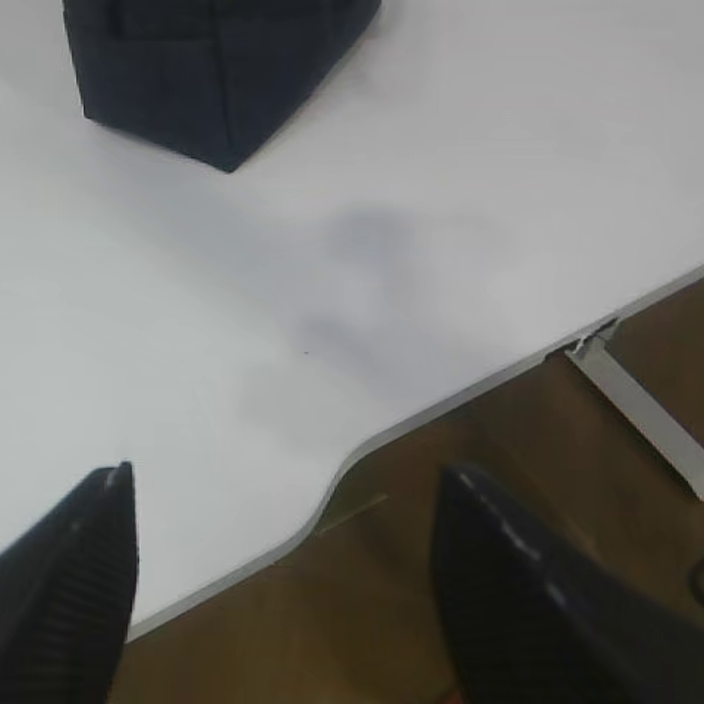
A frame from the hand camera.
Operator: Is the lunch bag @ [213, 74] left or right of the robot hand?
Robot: Left, no doubt.
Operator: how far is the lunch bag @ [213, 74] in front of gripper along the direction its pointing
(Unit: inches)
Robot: Something like 13.2 in.
